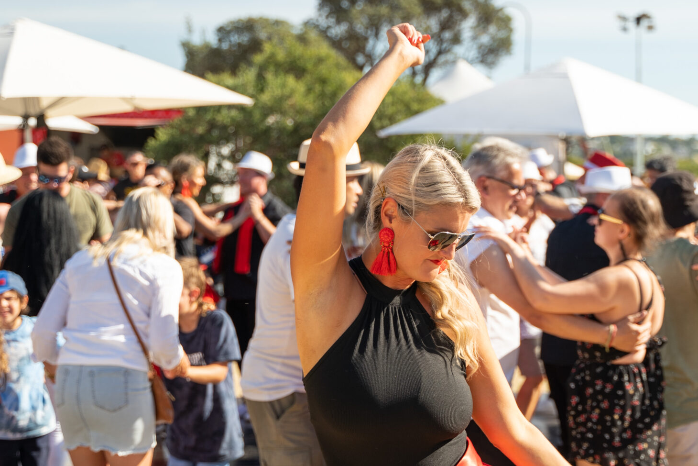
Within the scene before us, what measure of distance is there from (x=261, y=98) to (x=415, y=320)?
14326mm

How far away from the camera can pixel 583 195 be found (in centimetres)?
580

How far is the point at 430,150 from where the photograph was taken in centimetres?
223

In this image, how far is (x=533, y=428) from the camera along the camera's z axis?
8.01 ft

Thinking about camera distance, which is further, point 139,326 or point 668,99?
point 668,99

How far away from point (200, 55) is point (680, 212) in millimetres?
33255

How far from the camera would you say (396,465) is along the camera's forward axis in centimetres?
216

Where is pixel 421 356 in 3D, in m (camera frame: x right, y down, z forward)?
(0.17, 0.28, 2.18)

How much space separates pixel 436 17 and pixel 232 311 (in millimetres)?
35558

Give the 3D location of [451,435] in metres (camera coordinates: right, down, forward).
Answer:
(0.24, 0.47, 2.20)

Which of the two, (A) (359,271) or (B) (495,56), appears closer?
(A) (359,271)

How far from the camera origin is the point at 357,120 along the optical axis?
2.07 m

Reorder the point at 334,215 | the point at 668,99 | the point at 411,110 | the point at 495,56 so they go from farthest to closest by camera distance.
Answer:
the point at 495,56
the point at 411,110
the point at 668,99
the point at 334,215

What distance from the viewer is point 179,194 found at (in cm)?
836

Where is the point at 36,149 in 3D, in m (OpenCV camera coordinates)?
(-2.13, -0.57, 6.72)

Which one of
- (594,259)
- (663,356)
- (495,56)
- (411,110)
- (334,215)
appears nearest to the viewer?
(334,215)

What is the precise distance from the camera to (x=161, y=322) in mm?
3959

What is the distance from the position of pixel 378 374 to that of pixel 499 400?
1.29 ft

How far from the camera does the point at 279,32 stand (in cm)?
3525

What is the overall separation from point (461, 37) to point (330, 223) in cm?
4047

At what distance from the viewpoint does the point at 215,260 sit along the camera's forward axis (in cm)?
746

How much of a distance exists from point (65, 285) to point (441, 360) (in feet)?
7.75

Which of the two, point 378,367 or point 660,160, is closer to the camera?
point 378,367
